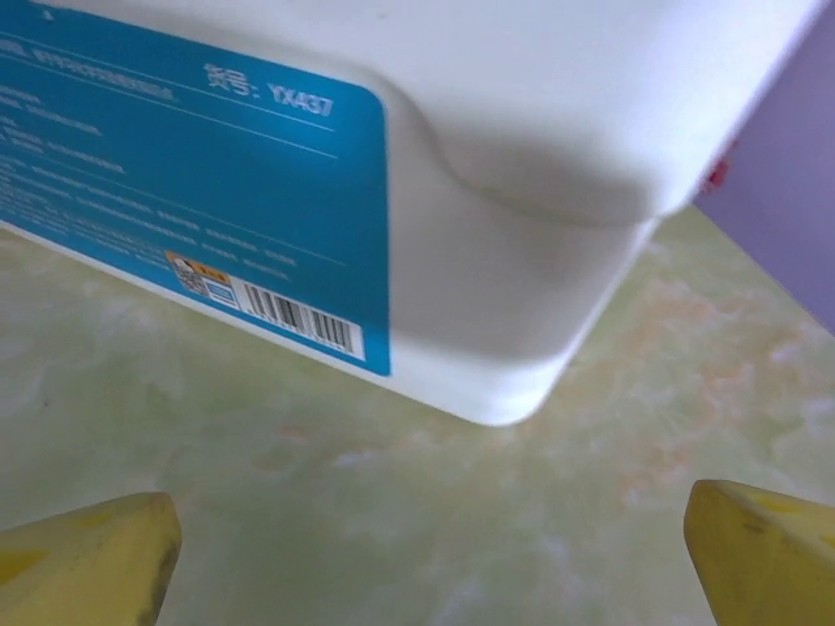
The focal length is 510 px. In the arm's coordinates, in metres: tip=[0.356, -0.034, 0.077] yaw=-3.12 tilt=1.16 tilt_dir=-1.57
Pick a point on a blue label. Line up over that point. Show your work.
Blue label: pixel (196, 170)
Where the gripper would land: (419, 601)
Gap right in the image: about -0.058 m
Gap up in the image: about 0.077 m
Image right, in the arm's axes = (cos(yaw), sin(yaw)) = (cos(-3.12), sin(-3.12)) = (-1.000, -0.022)
Image up, in the arm's axes = (-sin(yaw), cos(yaw)) = (0.022, -1.000)
Move = gap right * image right + gap up * image up = -0.058 * (-1.000, -0.022) + 0.077 * (0.022, -1.000) = (0.060, -0.076) m
Goal = tip + move = (0.356, -0.034) + (0.060, -0.076) = (0.416, -0.110) m
Length of the move = sqrt(0.060^2 + (-0.076)^2) = 0.097 m
Lined up before the move (within 0.02 m)? 0.097 >= 0.02, so no
